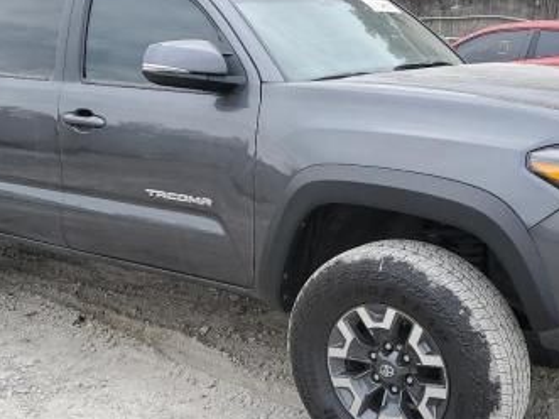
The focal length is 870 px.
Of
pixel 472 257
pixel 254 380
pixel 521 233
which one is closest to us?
pixel 521 233

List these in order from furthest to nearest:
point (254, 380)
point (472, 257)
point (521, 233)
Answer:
point (254, 380) → point (472, 257) → point (521, 233)

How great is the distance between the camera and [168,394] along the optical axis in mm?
3729

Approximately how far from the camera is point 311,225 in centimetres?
322

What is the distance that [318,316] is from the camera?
3040mm

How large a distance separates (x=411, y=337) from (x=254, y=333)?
5.35ft

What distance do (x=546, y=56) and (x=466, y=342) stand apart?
695 cm

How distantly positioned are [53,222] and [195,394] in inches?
40.6

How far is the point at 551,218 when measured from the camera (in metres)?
2.58

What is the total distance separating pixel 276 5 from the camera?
3.64 meters

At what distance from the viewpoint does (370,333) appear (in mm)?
2975

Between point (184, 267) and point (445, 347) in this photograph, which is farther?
point (184, 267)

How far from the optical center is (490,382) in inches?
106

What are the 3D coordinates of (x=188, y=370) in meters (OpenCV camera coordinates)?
(-0.42, 0.74, 3.96)

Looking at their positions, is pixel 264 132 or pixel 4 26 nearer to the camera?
pixel 264 132

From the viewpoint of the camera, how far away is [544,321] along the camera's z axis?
2.68 metres

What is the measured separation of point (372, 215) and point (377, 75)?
23.2 inches

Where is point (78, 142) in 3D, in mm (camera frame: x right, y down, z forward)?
(-871, -289, 3763)

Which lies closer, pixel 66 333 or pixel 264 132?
pixel 264 132

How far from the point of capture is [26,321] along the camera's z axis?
462cm

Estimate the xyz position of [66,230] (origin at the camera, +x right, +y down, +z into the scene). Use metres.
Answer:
(-0.97, 0.10, 3.94)

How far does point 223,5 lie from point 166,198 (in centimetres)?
80

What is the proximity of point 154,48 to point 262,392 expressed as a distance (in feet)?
5.04
